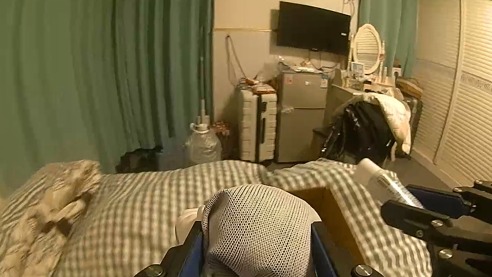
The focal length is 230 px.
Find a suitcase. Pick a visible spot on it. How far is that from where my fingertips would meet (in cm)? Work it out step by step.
Where the fingertips would meet: at (257, 227), depth ≈ 13.1 cm
Suitcase: at (257, 125), depth ≈ 178.9 cm
Ahead = object depth - fingertip depth = 178.9 - 13.1 = 165.8 cm
Right of the fingertips ≈ 0.0 cm
Down from the fingertips ≈ -36.6 cm
Distance = √(ahead² + right² + down²) = √(165.8² + 0.0² + (-36.6)²) = 169.8 cm
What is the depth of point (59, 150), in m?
0.901
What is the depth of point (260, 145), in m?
1.890
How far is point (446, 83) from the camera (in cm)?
168.6
